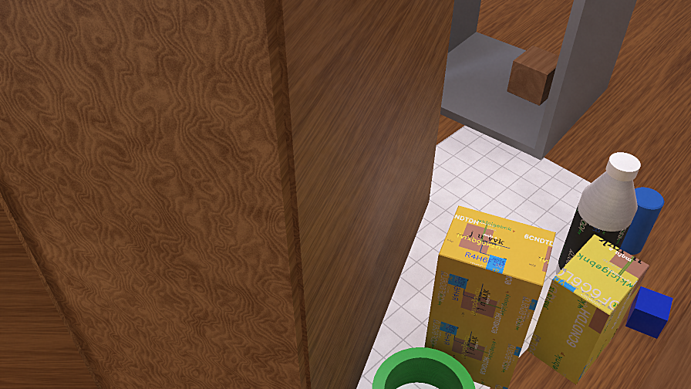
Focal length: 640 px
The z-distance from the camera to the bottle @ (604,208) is 665 mm.
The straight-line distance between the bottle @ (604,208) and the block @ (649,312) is 131 mm.
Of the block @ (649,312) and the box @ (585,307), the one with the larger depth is the block.
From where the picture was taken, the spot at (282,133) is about 304 mm away.
